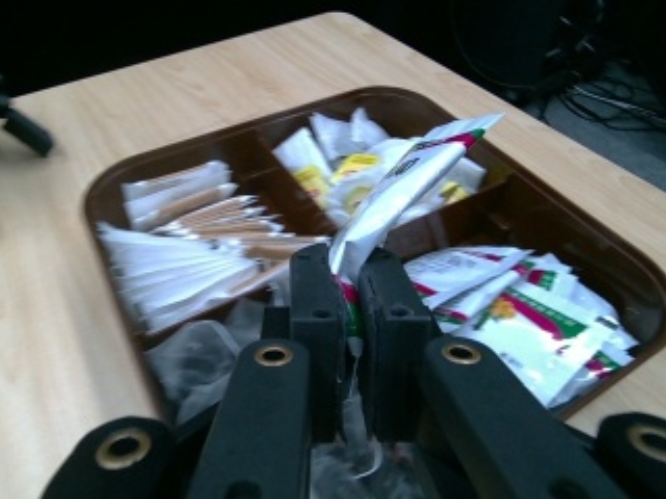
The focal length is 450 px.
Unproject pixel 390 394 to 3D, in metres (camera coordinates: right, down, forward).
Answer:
(0.010, 0.025, 0.079)

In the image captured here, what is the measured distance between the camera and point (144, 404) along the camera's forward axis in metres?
0.242

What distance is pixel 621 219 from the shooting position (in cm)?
36.4

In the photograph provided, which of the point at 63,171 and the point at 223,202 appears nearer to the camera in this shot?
the point at 223,202

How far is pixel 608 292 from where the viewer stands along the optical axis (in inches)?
10.73

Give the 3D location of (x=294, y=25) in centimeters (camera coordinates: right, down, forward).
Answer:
(-4.9, -28.3, 56.7)

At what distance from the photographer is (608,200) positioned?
0.378 m

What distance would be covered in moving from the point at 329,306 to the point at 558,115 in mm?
1858

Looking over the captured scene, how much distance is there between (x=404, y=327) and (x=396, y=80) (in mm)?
460

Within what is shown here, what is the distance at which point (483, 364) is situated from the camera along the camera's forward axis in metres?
0.069

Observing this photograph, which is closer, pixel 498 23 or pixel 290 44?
pixel 290 44

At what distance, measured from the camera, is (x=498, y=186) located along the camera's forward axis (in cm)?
30.2

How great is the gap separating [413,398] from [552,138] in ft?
1.388

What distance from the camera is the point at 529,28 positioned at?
4.669 ft

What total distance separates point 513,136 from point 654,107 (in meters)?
1.658

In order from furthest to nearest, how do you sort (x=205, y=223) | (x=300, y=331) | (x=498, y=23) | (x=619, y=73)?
(x=619, y=73), (x=498, y=23), (x=205, y=223), (x=300, y=331)

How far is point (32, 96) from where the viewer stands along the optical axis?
435 millimetres

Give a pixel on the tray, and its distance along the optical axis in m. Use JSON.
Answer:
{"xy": [633, 258], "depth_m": 0.255}

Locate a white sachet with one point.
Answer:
(402, 177)
